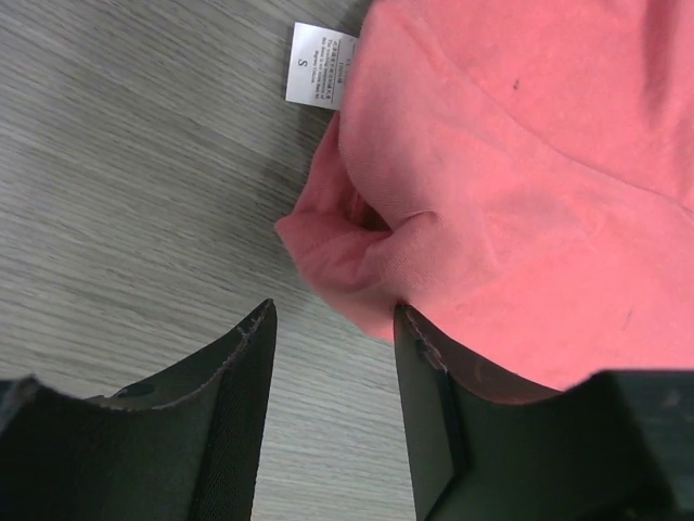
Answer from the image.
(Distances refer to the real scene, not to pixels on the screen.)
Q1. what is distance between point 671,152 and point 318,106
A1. 18.8 centimeters

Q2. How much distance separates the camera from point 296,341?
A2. 17.9 centimeters

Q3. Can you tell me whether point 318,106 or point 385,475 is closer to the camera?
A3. Point 318,106

